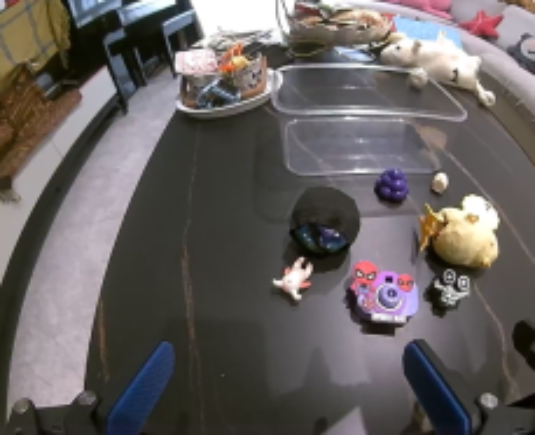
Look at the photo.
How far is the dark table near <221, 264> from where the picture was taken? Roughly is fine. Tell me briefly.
The dark table near <221, 264> sits 30 cm from the camera.
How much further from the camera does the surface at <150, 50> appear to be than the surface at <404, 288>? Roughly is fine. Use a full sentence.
How much farther the surface at <150, 50> is than the surface at <404, 288> from the camera: 184 cm.
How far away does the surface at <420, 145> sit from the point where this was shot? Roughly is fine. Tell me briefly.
The depth of the surface at <420, 145> is 30 cm.
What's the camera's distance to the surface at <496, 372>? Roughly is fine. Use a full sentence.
From the lens, the surface at <496, 372> is about 18 cm away.
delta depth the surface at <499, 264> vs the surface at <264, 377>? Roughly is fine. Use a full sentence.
Relative to the camera, the surface at <499, 264> is deeper than the surface at <264, 377> by 3 cm.
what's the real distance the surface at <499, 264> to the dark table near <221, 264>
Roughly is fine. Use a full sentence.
The distance separating the surface at <499, 264> and the dark table near <221, 264> is roughly 34 cm.
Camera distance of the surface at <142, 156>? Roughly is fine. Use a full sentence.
Measured from the camera, the surface at <142, 156> is 124 cm away.
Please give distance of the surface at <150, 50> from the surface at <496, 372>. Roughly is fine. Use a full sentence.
From the surface at <150, 50> to the surface at <496, 372> it is 292 cm.
